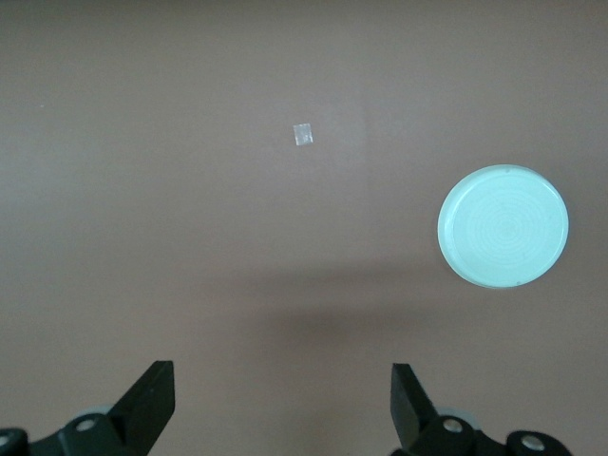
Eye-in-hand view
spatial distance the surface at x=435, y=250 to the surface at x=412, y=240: 37 millimeters
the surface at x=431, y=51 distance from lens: 508 millimeters
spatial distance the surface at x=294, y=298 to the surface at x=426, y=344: 215 millimeters
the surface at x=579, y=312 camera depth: 538 millimeters
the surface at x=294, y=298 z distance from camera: 576 millimeters
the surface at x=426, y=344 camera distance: 564 millimeters
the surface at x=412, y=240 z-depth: 547 millimeters
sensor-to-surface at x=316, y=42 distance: 522 millimeters
